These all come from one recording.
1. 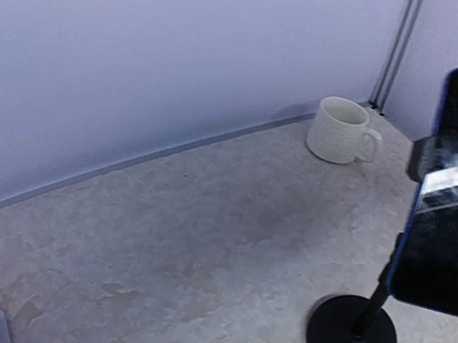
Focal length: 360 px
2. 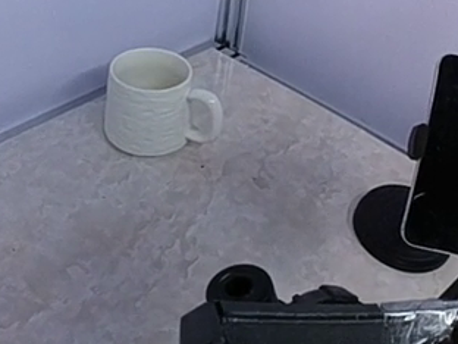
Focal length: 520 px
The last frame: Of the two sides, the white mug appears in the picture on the left.
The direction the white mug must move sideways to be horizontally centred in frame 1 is left.
